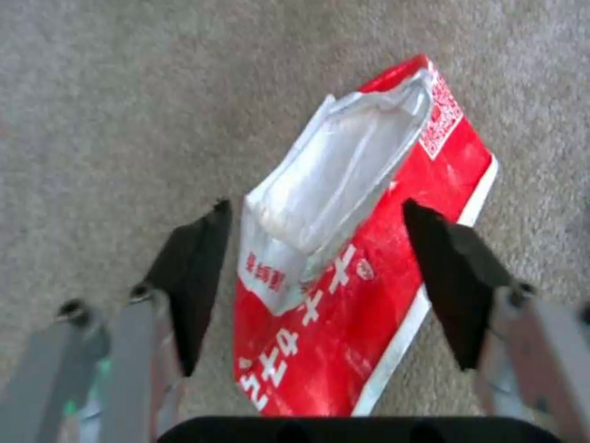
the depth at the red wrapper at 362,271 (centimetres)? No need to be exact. About 15 cm
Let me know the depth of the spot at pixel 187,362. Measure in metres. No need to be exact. About 0.09 m
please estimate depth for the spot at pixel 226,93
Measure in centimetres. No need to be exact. About 17 cm
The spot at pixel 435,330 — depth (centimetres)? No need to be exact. About 16 cm
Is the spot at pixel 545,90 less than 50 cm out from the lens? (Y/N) Y
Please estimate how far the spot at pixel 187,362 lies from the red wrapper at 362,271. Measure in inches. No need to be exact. About 4 in
